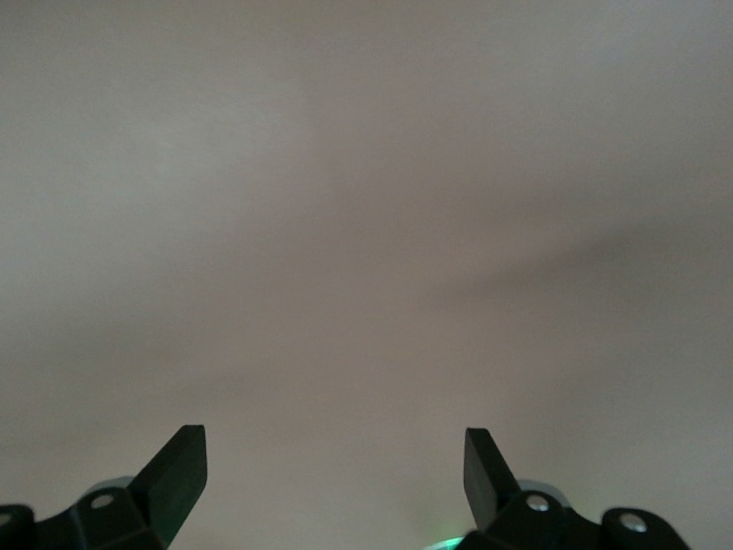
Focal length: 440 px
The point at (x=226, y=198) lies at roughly 19.6 in from the camera.
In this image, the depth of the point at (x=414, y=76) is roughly 18.0 in.
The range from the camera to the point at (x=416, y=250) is 20.1 in.
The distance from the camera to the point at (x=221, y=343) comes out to 21.5 in.
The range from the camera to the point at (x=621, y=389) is 21.7 in.
